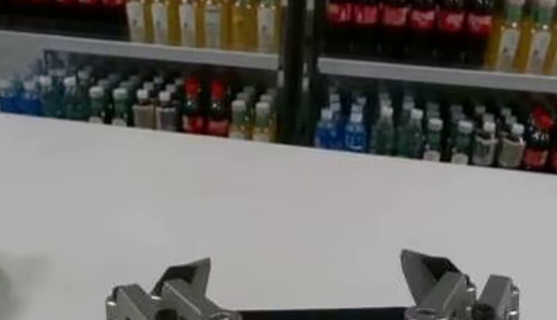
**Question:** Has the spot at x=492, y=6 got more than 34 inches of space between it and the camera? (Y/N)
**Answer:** Y

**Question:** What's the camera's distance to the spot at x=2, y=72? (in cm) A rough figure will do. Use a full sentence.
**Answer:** From where the picture was taken, the spot at x=2, y=72 is about 156 centimetres away.

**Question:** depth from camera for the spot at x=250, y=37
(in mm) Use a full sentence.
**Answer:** From the lens, the spot at x=250, y=37 is about 1330 millimetres away.

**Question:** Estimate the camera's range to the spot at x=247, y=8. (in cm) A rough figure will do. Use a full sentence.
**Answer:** The spot at x=247, y=8 sits 131 centimetres from the camera.

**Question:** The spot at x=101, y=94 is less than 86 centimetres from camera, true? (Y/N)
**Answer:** N

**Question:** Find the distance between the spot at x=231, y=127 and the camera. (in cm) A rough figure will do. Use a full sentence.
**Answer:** The spot at x=231, y=127 has a depth from the camera of 143 centimetres.

